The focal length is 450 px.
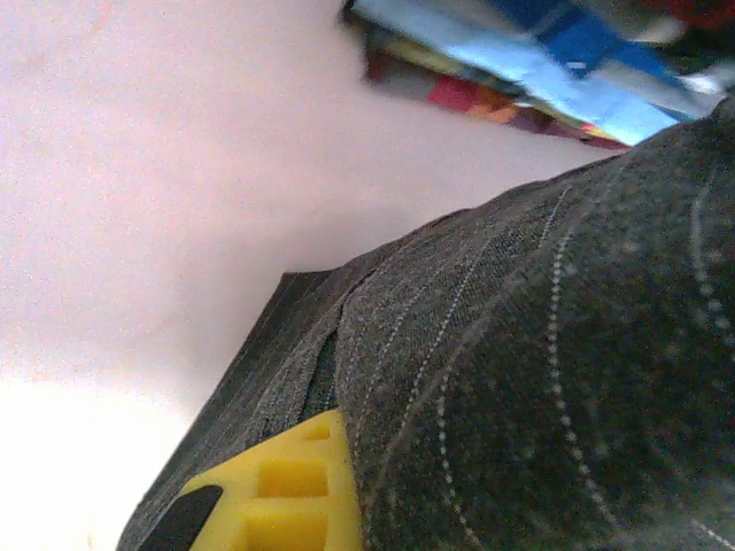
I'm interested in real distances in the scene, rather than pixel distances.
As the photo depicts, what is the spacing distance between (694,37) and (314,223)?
0.727 ft

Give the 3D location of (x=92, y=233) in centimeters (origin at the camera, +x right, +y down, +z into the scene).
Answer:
(-16.3, -2.5, 26.7)

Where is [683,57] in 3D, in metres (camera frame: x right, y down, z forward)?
(0.150, -0.102, 0.210)

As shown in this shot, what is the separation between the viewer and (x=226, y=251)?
0.290 m

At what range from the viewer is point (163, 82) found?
10.81 inches

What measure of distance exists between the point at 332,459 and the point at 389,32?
0.900 ft

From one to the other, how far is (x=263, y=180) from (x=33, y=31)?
149mm

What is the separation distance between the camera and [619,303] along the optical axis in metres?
0.045

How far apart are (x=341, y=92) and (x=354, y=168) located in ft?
0.170

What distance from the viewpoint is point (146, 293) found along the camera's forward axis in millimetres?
277

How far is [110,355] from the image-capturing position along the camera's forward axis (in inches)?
10.75

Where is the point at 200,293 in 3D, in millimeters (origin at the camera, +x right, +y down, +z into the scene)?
(-105, 11, 287)

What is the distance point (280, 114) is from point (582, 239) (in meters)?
0.276

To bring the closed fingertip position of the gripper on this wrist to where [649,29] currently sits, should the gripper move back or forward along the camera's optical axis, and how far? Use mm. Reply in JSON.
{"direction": "forward", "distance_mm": 109}

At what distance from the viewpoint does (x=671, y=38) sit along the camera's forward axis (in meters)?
0.204

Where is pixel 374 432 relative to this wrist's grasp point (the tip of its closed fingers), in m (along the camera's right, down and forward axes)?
(0.000, -0.012, -0.031)

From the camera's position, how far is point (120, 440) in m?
0.277

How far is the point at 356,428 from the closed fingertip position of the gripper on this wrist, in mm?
30

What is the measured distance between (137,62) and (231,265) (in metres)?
0.134

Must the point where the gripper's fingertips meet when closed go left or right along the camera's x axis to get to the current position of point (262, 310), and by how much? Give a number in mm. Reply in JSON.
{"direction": "left", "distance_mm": 69}

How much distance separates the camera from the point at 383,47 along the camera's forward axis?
28.6 cm

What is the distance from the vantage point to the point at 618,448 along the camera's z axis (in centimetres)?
3.9

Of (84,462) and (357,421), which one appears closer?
(357,421)

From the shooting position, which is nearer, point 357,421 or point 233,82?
point 357,421
